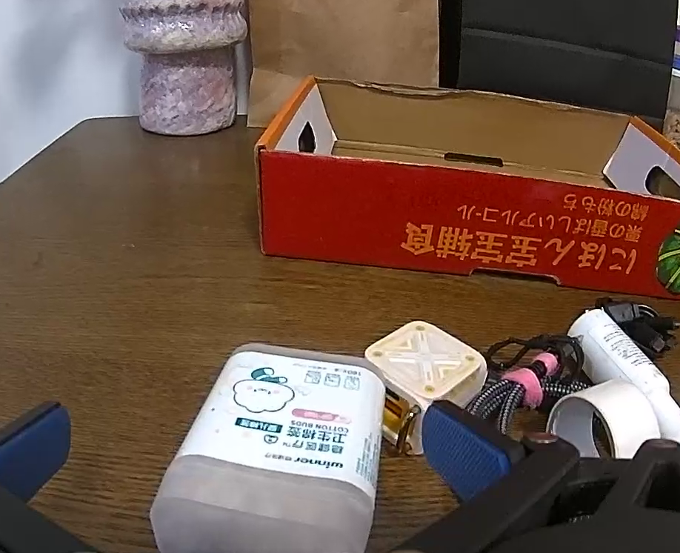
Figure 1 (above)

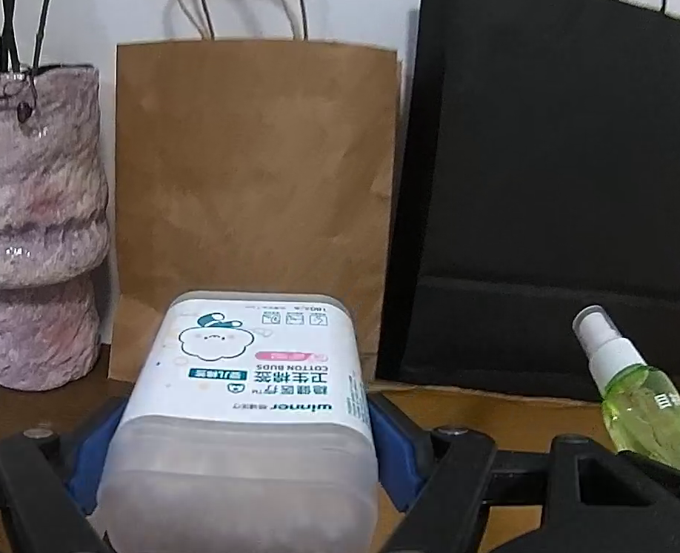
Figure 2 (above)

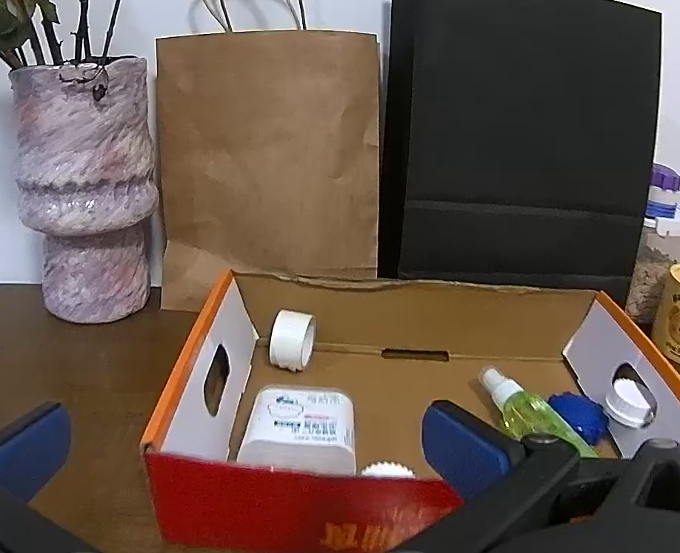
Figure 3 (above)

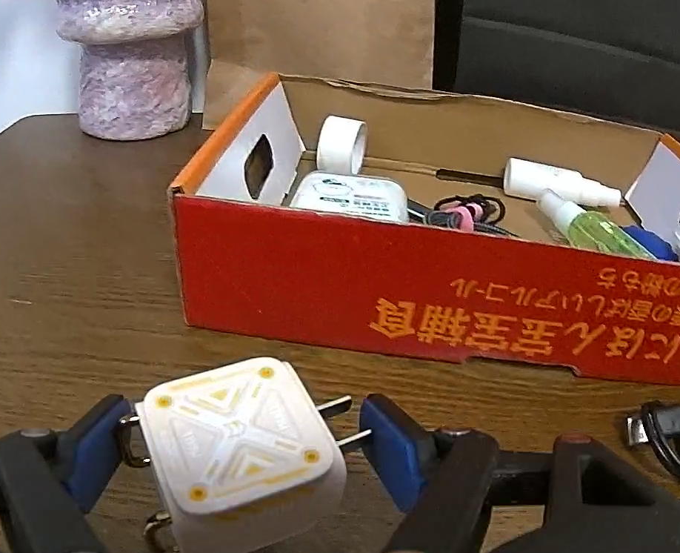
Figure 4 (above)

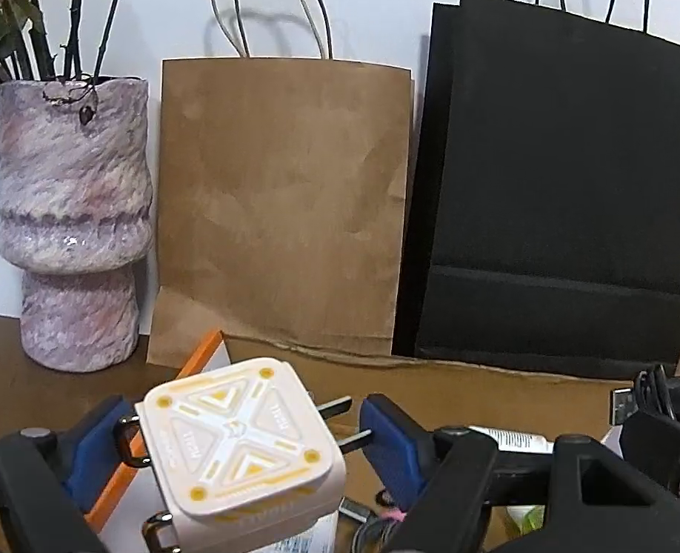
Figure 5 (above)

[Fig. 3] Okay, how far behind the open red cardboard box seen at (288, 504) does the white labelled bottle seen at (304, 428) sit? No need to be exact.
6 cm.
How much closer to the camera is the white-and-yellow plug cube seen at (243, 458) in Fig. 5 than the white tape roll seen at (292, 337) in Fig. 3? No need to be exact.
31 cm.
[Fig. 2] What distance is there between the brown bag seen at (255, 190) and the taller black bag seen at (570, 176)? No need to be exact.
21 cm.
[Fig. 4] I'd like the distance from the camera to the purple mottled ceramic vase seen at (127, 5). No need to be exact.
38 cm.
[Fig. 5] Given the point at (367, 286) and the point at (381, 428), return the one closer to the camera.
The point at (381, 428).
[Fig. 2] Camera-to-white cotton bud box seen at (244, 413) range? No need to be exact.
12 cm.
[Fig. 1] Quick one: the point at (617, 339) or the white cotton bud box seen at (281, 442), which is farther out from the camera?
The point at (617, 339).
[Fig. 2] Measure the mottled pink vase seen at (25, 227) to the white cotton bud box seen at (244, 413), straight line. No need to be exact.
28 cm.
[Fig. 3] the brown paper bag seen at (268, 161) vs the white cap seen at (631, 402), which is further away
The brown paper bag.
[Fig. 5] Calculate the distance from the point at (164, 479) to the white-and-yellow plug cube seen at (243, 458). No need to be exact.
2 cm.
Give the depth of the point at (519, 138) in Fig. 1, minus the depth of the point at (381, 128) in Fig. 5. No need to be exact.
9 cm.
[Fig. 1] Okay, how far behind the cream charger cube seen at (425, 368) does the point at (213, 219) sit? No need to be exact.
17 cm.
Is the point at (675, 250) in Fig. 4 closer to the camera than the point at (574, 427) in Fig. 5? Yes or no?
Yes.
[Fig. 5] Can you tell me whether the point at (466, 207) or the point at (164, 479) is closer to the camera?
The point at (164, 479).
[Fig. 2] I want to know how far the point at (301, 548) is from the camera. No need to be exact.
10 cm.
